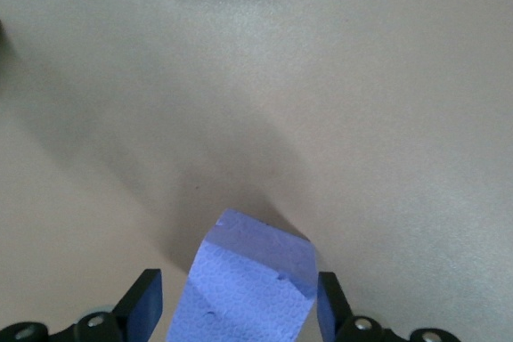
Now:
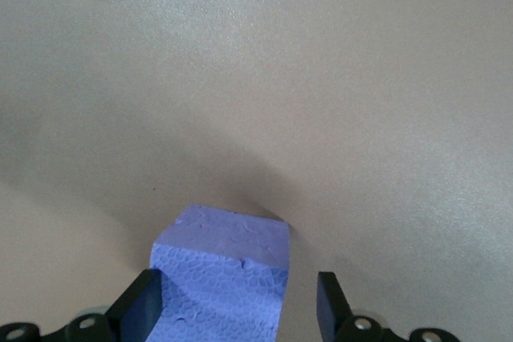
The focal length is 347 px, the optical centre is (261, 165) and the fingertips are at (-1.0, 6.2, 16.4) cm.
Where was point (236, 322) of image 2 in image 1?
[260, 326]
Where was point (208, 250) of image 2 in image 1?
[250, 256]
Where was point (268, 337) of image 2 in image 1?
out of view
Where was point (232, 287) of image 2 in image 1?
[265, 294]
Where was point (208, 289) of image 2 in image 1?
[243, 291]
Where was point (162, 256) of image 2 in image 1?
[209, 253]
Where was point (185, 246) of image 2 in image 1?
[230, 248]
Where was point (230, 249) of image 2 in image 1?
[268, 259]
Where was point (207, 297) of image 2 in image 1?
[239, 298]
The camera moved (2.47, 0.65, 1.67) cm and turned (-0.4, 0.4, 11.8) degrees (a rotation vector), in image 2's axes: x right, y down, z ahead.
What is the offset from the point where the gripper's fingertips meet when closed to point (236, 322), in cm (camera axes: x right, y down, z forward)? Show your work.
Match in image 1: (260, 326)
Lens distortion: small
With the camera's turn undone = (260, 326) rotated by (0.4, -0.4, -11.8) degrees = (290, 320)
Shift in x = 290 - 236 = 54 px
Pixels from centre = 290 - 261 = 29 px
Depth = (focal length * move right - pixels from centre * move ahead) / shift = (347 * 2.47 - 29 * 1.67) / 54 = (857.09 - 48.43) / 54 = 808.66 / 54 = 15.0 cm
Right of the camera = (x - centre x) * depth / focal length = (236 - 261) * 15.0 / 347 = -1.1 cm
Down from the camera = (y - centre y) * depth / focal length = (322 - 165) * 15.0 / 347 = 6.8 cm
From the fingertips = (right, down, depth) - fingertips = (-1.1, 6.8, 15.0) - (-1.0, 6.2, 16.4) = (-0.1, 0.6, -1.4) cm
Between the fingers? yes
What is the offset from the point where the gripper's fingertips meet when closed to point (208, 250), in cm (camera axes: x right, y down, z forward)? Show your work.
Match in image 1: (250, 256)
Lens distortion: small
With the camera's turn undone = (250, 256) rotated by (0.4, -0.4, -11.8) degrees = (266, 254)
Shift in x = 266 - 208 = 58 px
Pixels from centre = 266 - 261 = 5 px
Depth = (focal length * move right - pixels from centre * move ahead) / shift = (347 * 2.47 - 5 * 1.67) / 58 = (857.09 - 8.35) / 58 = 848.74 / 58 = 14.6 cm
Right of the camera = (x - centre x) * depth / focal length = (208 - 261) * 14.6 / 347 = -2.2 cm
Down from the camera = (y - centre y) * depth / focal length = (250 - 165) * 14.6 / 347 = 3.6 cm
From the fingertips = (right, down, depth) - fingertips = (-2.2, 3.6, 14.6) - (-1.0, 6.2, 16.4) = (-1.2, -2.6, -1.8) cm
Between the fingers? no
